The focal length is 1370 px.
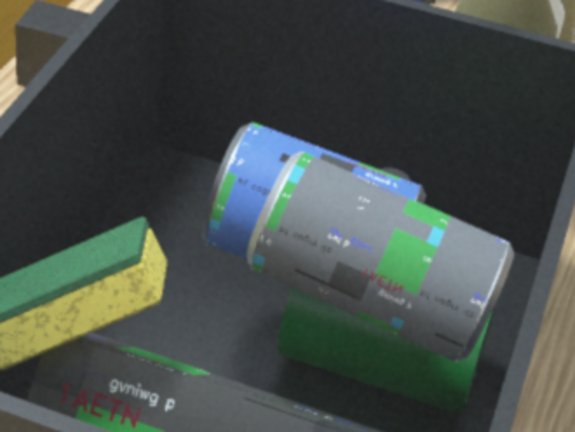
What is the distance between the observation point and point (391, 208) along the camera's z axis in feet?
2.240

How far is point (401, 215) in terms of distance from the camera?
2.235 ft

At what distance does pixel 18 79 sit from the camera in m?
1.027

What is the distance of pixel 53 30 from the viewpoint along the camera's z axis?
99.1cm

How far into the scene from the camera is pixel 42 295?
26.14 inches

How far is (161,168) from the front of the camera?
972 millimetres
